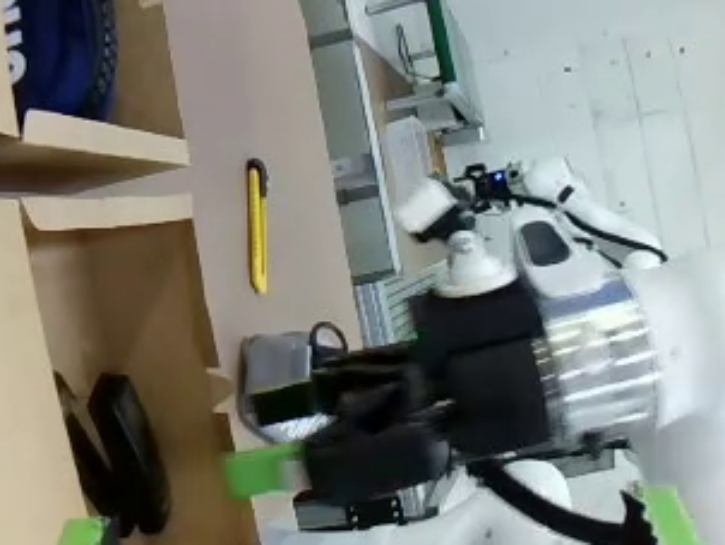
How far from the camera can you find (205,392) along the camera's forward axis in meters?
0.538

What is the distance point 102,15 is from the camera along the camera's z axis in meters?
0.487

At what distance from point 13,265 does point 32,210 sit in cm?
2.9

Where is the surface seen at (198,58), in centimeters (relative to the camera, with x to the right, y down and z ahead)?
(-15.2, -20.0, 78.7)

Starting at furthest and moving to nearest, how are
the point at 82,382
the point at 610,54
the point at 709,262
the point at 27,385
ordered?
1. the point at 610,54
2. the point at 82,382
3. the point at 709,262
4. the point at 27,385

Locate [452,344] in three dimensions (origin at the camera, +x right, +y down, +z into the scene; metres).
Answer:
(0.045, 0.036, 0.431)

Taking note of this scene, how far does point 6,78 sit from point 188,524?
1.064 ft

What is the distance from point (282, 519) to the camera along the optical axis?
1112 mm

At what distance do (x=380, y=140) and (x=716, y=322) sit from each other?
1766 mm

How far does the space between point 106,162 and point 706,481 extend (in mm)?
378

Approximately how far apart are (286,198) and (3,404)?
691mm

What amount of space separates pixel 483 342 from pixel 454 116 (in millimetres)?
2306

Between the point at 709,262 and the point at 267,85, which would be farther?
the point at 267,85

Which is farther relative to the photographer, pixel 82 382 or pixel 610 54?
pixel 610 54

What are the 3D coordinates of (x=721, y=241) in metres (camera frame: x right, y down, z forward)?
(1.482, -0.136, 3.394)

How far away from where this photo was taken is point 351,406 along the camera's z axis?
42.1 cm

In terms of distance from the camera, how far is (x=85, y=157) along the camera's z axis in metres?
0.416

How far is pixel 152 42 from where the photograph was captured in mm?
530

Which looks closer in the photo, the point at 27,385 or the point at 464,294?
the point at 27,385

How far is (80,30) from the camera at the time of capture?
0.470 metres

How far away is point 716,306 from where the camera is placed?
42.4 cm

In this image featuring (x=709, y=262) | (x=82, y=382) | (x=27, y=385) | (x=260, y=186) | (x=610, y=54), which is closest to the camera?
(x=27, y=385)

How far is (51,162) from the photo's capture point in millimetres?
417
